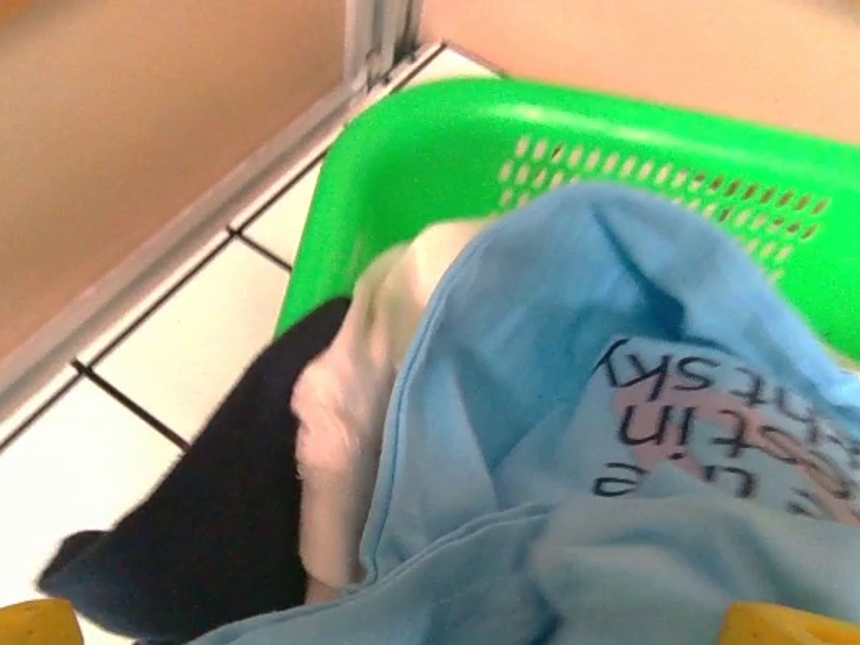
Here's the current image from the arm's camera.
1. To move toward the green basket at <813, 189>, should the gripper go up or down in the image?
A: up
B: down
A: up
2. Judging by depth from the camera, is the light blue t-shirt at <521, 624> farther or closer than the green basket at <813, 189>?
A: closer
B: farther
A: closer
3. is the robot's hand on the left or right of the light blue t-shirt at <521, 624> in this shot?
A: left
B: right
A: left
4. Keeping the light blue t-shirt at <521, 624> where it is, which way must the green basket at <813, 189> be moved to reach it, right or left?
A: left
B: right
A: left
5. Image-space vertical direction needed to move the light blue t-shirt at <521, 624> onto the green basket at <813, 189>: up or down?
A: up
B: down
A: up
